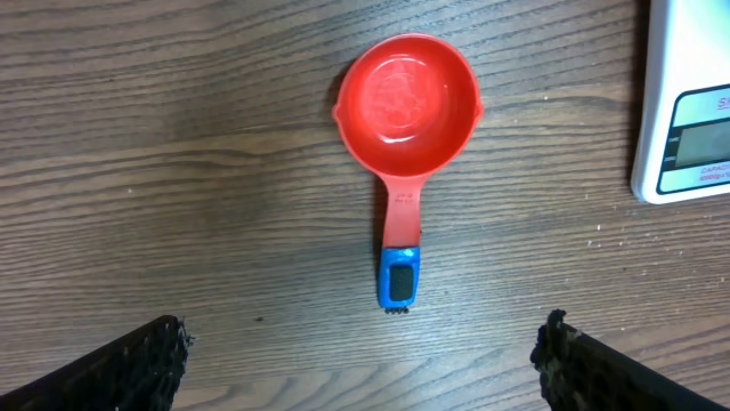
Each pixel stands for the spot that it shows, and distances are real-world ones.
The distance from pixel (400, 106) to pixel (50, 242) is 21.1cm.
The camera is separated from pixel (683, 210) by 22.2cm.
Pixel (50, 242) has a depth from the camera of 20.9cm.
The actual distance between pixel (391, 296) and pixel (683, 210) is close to 18.4cm.
